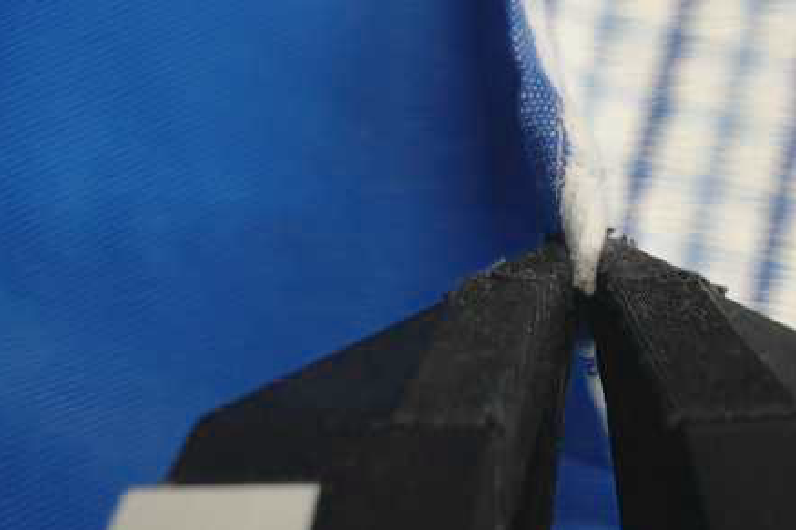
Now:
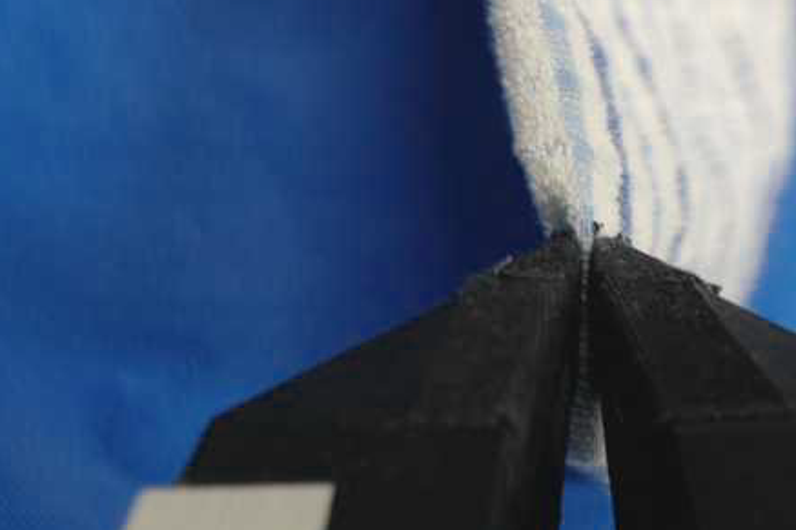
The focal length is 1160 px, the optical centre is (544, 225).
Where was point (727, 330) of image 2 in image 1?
on the gripper
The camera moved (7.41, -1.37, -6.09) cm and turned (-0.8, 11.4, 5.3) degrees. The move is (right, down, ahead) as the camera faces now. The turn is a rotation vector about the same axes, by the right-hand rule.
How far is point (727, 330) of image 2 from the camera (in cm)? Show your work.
Same point in image 1: it moves with the camera, so can't triangulate
Depth ≈ 10.4 cm
